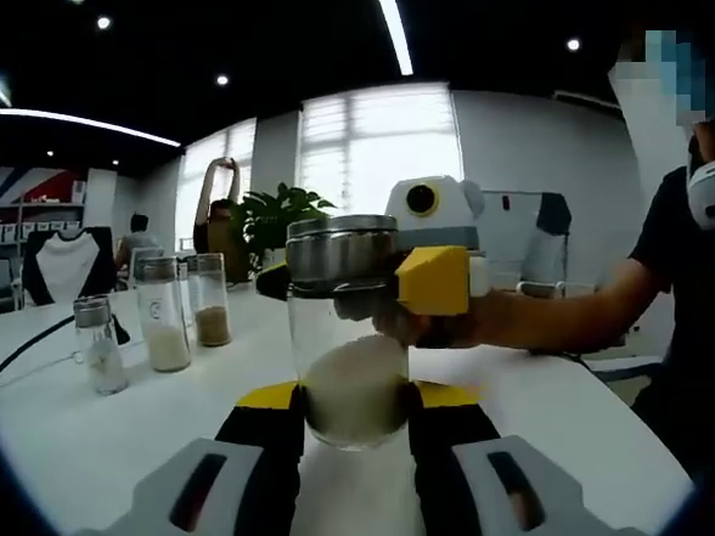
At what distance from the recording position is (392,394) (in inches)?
3.65

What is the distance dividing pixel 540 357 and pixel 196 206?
407.3 centimetres

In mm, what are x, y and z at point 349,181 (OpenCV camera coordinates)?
(-80, -872, 2484)

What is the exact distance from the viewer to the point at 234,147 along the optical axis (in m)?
2.907

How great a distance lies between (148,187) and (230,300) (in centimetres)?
493.3

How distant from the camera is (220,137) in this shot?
2.981 m

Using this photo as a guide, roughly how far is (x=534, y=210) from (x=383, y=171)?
145.8 cm

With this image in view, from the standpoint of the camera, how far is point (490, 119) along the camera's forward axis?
6.382 ft

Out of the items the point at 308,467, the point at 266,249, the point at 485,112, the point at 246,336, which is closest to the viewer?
the point at 308,467

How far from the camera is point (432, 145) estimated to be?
2210 mm

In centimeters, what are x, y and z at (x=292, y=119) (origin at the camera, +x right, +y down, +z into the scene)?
(-75.9, -173.5, 256.1)

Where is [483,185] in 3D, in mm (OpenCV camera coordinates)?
(1147, -758, 2048)

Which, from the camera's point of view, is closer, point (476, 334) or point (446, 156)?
point (476, 334)

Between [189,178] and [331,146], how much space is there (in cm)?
247.7

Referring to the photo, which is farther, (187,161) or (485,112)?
(187,161)

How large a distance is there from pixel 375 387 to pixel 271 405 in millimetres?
40

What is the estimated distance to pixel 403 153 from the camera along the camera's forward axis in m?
2.305

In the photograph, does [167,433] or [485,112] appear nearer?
[167,433]

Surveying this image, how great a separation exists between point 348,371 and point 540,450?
0.145 metres

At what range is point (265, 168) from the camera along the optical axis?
2707 millimetres

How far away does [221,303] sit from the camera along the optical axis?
0.302m

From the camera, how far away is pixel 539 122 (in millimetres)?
1766

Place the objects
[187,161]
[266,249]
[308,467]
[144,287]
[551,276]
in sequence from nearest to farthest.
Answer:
[308,467] < [144,287] < [266,249] < [551,276] < [187,161]
